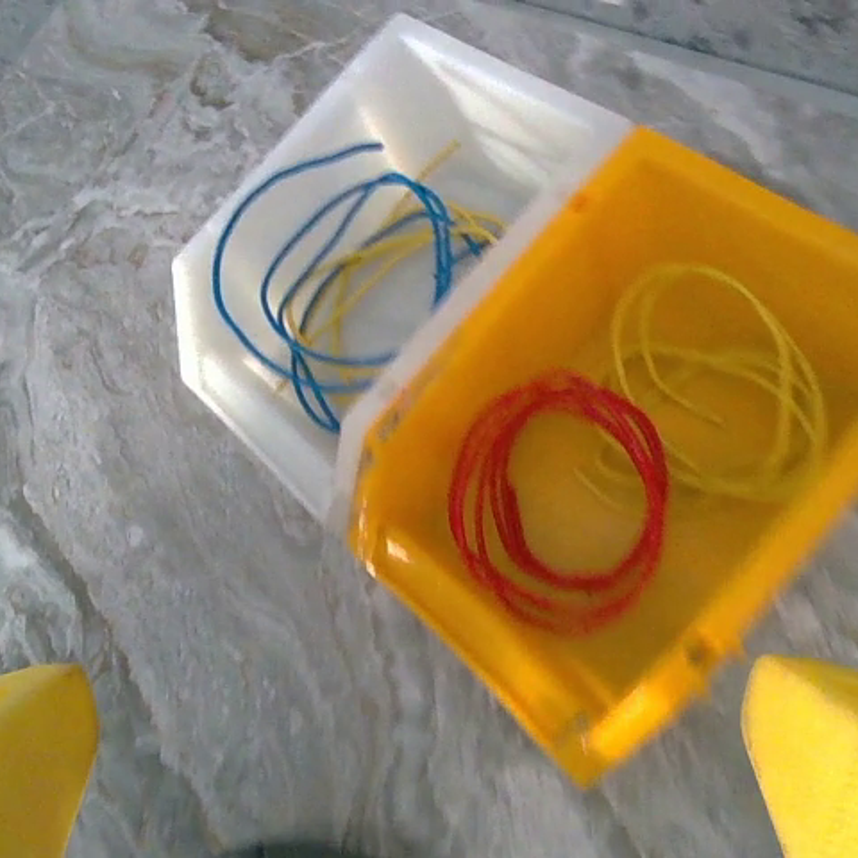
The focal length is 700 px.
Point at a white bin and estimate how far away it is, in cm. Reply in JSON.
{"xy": [417, 90], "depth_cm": 29.7}
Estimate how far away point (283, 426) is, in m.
0.285
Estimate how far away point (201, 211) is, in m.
0.402
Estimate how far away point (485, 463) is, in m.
0.269
